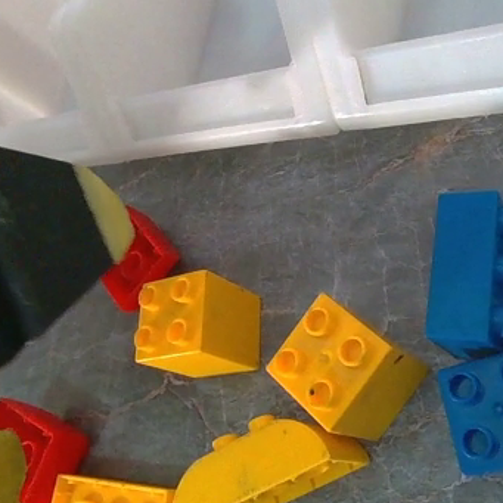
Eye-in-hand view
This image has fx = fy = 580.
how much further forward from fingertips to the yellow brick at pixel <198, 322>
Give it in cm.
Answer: 10.8 centimetres
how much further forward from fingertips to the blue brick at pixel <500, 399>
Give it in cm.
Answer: 6.3 centimetres
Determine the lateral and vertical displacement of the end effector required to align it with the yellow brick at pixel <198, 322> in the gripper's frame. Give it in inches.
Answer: 1.7 inches left, 1.8 inches down
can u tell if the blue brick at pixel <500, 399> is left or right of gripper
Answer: Right
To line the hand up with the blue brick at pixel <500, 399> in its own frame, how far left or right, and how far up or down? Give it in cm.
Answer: 5.4 centimetres right, 4.2 centimetres down
